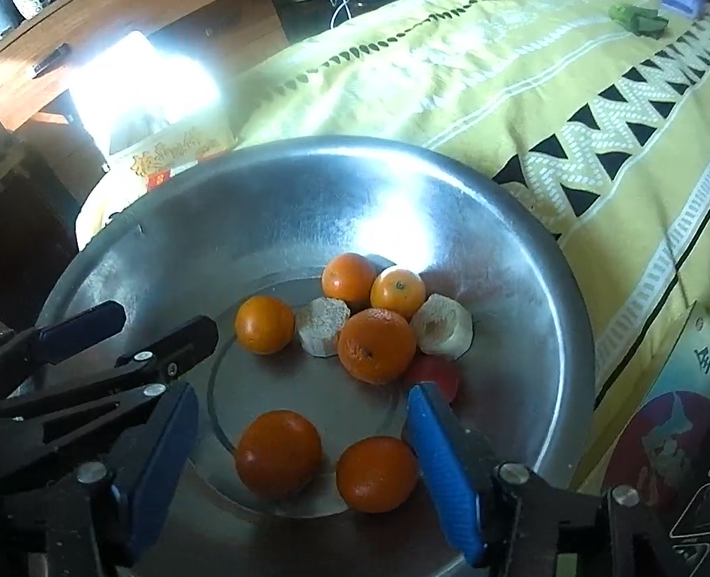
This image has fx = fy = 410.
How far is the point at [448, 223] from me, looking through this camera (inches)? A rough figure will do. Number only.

9

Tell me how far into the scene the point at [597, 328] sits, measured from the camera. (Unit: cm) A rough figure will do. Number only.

22

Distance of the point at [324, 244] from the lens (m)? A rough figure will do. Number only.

0.28

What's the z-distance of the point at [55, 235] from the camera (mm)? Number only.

929

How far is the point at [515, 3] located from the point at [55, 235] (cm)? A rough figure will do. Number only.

123

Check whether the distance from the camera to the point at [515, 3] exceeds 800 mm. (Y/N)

N.

